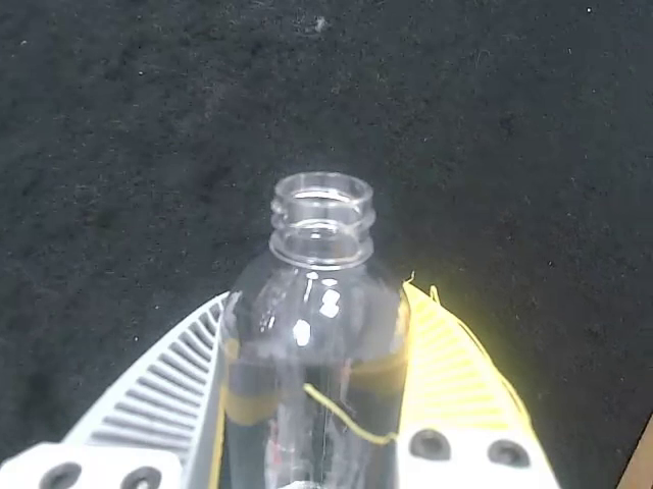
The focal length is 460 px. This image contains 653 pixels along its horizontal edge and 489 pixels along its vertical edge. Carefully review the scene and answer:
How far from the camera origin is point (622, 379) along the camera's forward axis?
21.4cm

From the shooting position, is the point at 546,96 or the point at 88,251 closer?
the point at 88,251

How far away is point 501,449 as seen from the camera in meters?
0.080

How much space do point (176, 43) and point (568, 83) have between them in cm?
20.7

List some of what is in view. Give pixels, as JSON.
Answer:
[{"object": "open-necked bottle", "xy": [321, 336]}]

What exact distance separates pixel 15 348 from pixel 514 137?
0.235 m

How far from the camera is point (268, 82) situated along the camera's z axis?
20.7 cm

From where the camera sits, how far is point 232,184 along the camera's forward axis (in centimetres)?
19.1

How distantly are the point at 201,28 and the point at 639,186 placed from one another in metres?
0.237

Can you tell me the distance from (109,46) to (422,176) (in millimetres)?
146

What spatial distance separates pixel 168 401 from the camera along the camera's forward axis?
92mm

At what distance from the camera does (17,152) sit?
0.570 feet

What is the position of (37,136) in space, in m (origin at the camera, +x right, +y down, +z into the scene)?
(-0.105, -0.039, 0.177)

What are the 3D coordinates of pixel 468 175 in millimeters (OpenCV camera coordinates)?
(74, -30, 222)

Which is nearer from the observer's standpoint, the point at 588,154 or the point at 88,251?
the point at 88,251

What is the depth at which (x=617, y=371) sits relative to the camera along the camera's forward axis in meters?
0.214

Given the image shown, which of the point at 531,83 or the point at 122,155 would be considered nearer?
the point at 122,155

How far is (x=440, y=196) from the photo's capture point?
215 mm
